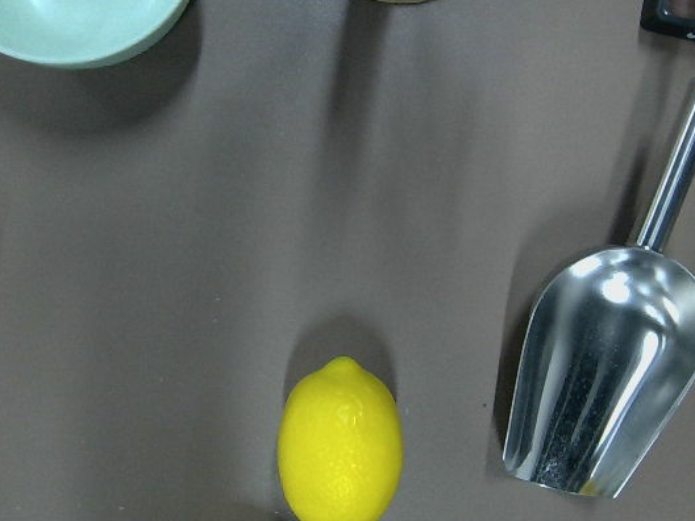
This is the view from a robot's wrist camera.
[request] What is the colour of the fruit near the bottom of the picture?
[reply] Bright yellow.
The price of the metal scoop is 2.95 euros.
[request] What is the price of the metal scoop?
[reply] The price of the metal scoop is 2.95 euros.
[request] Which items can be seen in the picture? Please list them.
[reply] Lemon, metal scoop, mint-green bowl, partly visible black object, partly visible round-edged object, grey surface.
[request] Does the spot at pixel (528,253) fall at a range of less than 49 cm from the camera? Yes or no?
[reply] yes
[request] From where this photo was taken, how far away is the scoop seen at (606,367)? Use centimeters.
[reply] Its depth is about 33.6 cm.
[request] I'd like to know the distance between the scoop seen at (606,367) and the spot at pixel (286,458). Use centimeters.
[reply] Roughly 18.0 cm in a straight line.
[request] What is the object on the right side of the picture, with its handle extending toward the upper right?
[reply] It is a shiny metal scoop.
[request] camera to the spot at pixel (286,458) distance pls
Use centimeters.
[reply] The camera is 30.3 cm from the spot at pixel (286,458).
